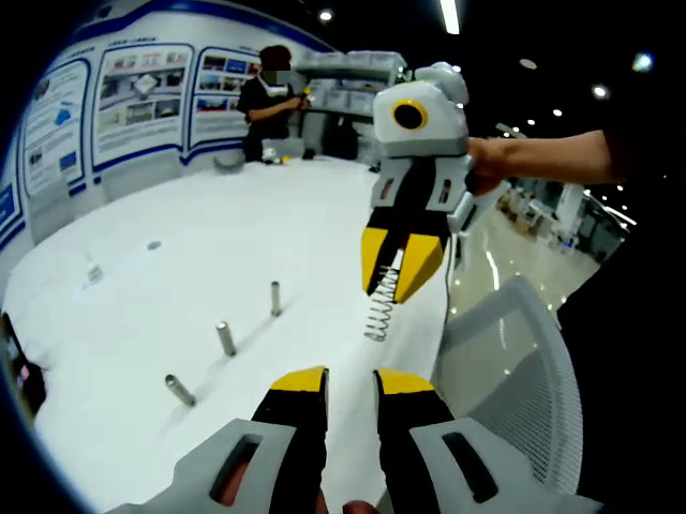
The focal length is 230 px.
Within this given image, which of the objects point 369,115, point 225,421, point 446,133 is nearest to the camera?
point 446,133

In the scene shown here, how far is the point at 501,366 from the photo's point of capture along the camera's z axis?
0.731 ft

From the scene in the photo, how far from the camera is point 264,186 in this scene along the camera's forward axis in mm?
815

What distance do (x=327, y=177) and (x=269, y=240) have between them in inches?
28.61

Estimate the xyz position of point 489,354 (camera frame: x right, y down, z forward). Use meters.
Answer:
(0.201, 0.131, 0.255)

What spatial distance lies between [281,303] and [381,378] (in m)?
0.277

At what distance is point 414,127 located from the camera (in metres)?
0.150

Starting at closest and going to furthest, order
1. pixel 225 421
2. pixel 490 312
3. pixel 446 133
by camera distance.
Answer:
pixel 446 133 < pixel 225 421 < pixel 490 312

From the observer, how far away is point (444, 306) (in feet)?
1.324

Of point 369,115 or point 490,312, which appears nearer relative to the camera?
point 490,312

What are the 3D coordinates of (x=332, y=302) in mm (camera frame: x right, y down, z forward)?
(-23, 66, 368)

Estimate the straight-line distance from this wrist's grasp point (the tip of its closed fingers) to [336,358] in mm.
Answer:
178

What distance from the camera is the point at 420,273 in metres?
0.139

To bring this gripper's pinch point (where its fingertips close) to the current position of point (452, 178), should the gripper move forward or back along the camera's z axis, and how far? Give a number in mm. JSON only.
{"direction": "forward", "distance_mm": 38}

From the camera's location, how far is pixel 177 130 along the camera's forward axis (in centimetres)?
139.6

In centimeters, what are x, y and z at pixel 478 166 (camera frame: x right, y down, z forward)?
(12.7, -9.2, 17.9)

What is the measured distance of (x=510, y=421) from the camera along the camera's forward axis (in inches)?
6.09

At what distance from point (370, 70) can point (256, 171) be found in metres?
1.842

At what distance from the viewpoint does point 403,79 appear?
1.968 metres

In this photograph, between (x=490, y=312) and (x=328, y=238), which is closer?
(x=490, y=312)

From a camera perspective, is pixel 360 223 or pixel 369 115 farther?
pixel 369 115

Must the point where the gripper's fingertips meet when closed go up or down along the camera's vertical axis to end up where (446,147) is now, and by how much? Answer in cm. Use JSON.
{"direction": "up", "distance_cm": 15.1}

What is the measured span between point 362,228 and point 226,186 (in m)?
0.565

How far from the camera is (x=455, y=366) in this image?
0.295m

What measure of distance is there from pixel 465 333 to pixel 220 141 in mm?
2646

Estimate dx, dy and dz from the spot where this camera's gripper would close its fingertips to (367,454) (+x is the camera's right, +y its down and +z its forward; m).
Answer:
(0.018, 0.145, 0.060)

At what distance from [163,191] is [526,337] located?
45.04 inches
